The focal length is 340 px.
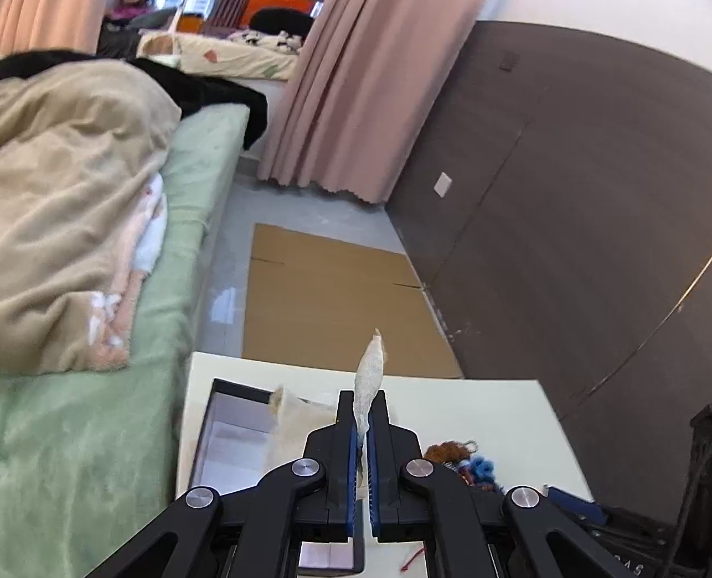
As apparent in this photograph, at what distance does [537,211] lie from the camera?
2.839 feet

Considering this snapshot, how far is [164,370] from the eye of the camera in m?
0.260

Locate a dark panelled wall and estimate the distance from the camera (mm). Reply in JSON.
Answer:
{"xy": [606, 215], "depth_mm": 648}

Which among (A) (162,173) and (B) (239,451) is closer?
(B) (239,451)

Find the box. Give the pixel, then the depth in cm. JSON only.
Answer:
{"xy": [231, 436], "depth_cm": 22.9}

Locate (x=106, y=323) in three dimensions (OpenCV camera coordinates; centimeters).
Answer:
(-21.1, 2.5, 23.1)

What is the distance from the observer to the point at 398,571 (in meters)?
0.188

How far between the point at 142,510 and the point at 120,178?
1.296ft

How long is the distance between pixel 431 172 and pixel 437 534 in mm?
1530

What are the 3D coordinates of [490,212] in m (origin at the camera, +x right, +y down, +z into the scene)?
(0.445, -0.258, 1.052)

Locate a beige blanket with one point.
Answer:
(25, 215)

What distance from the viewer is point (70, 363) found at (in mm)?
203

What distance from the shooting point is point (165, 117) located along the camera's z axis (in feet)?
1.609

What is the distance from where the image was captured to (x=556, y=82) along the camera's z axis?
2.620ft

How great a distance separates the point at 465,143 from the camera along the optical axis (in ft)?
4.039

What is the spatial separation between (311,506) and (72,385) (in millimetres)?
258

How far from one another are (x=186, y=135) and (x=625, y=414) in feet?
3.753

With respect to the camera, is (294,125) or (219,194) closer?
(219,194)

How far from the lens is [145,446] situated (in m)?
0.201

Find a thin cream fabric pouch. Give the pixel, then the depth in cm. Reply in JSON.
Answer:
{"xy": [369, 376], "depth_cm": 12.6}

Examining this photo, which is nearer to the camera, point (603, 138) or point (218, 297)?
point (603, 138)
